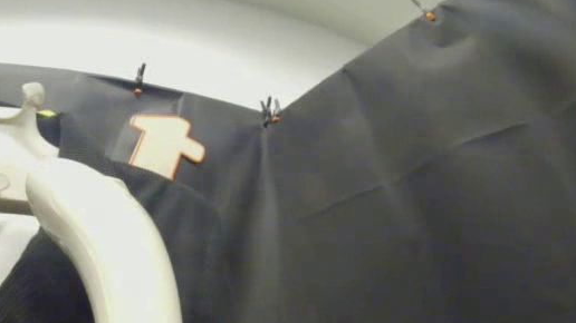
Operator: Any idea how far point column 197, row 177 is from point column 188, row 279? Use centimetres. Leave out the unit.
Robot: 63.9
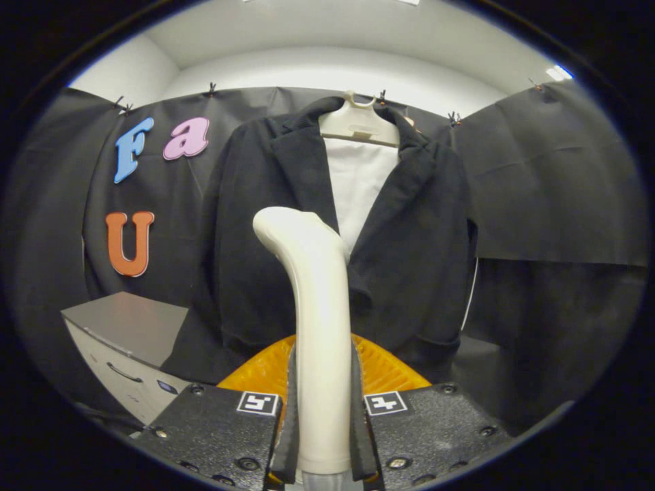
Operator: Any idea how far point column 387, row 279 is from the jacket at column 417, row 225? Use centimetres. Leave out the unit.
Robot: 9.0
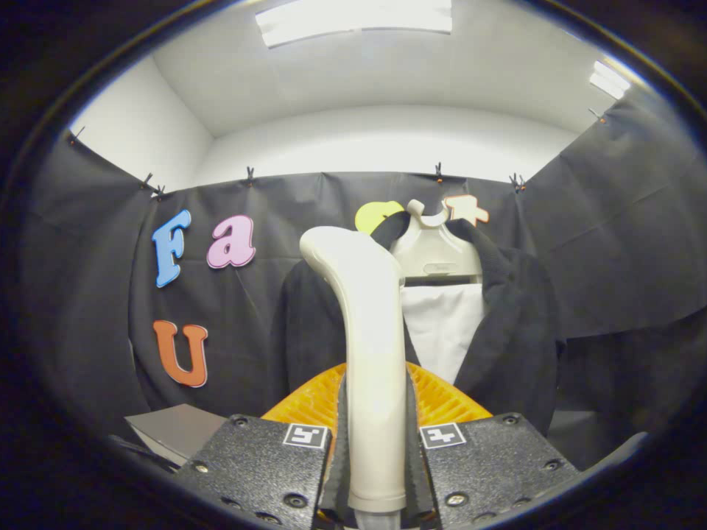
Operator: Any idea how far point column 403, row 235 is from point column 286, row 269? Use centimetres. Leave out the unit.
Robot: 50.8
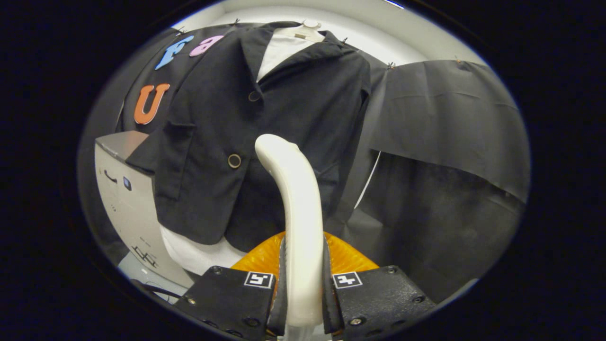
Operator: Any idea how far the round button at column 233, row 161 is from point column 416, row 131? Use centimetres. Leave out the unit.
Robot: 67.7
